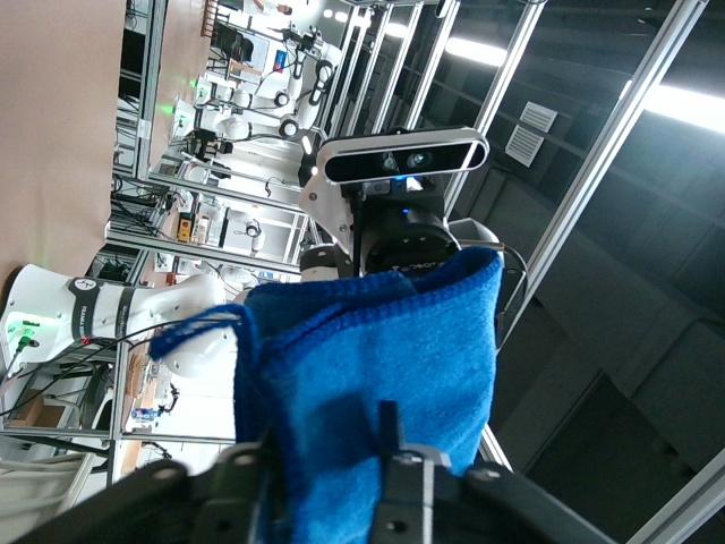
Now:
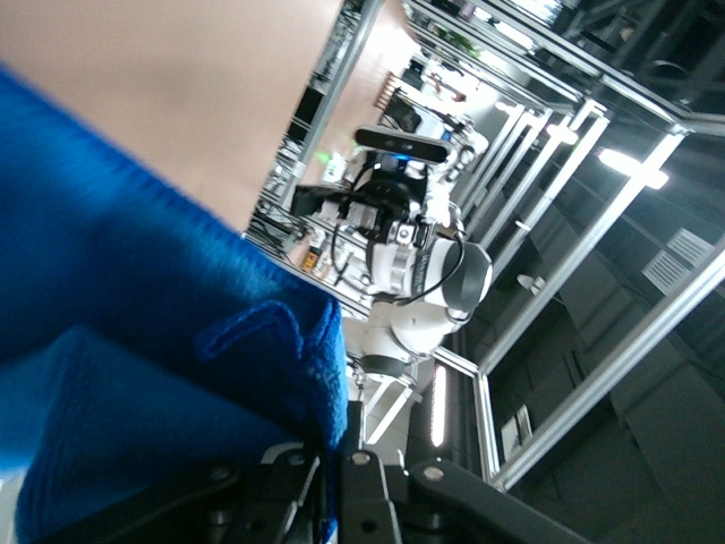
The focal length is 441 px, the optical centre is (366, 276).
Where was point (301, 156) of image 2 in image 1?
[141, 113]
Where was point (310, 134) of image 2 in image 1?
[143, 85]
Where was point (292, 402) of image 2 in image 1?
moved
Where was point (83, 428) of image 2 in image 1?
moved
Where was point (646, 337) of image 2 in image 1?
[571, 212]
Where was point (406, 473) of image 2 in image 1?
on the gripper
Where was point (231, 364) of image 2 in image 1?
moved
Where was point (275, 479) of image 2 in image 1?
on the gripper
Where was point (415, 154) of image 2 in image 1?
moved
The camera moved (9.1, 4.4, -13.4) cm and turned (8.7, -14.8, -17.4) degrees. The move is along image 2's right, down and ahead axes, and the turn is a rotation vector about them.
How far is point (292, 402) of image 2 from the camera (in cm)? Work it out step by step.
In image 1: it moved, so can't triangulate
Depth by eye ≈ 14.3 cm
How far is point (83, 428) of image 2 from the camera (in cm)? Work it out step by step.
In image 1: it moved, so can't triangulate
Depth by eye ≈ 12.8 cm
